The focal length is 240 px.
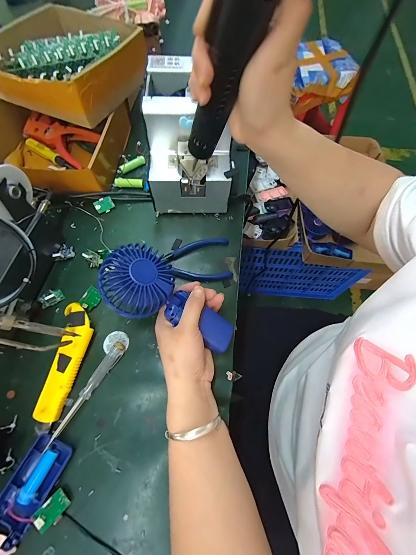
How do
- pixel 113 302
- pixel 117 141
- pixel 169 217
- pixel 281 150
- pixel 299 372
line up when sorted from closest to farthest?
pixel 281 150 → pixel 113 302 → pixel 299 372 → pixel 169 217 → pixel 117 141

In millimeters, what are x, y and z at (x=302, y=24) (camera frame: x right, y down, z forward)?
(68, -183, 177)

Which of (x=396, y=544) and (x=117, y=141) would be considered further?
(x=117, y=141)

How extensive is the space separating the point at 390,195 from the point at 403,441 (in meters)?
0.252

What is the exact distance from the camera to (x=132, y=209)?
43.1 centimetres

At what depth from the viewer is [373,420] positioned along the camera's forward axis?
0.210m

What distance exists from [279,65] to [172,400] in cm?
32.7

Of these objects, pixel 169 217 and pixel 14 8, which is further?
pixel 14 8

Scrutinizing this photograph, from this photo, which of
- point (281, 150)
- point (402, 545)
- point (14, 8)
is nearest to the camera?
point (402, 545)

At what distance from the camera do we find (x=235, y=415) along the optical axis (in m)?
0.450

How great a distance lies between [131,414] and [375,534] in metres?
0.253

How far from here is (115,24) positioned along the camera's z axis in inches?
16.97

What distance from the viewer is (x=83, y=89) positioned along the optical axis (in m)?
0.359

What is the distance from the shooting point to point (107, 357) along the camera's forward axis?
327 mm

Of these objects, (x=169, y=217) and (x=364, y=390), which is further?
(x=169, y=217)

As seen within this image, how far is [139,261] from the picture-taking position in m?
0.285

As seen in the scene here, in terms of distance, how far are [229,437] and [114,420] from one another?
0.144 metres

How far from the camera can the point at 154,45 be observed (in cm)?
53.8

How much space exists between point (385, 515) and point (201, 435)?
6.02 inches

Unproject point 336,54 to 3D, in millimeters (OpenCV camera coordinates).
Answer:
(545, -943, 1030)

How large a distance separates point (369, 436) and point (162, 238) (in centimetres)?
35.9

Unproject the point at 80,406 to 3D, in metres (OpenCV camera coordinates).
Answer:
(-0.157, 0.159, 0.302)

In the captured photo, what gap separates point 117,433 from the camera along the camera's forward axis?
30.0 cm
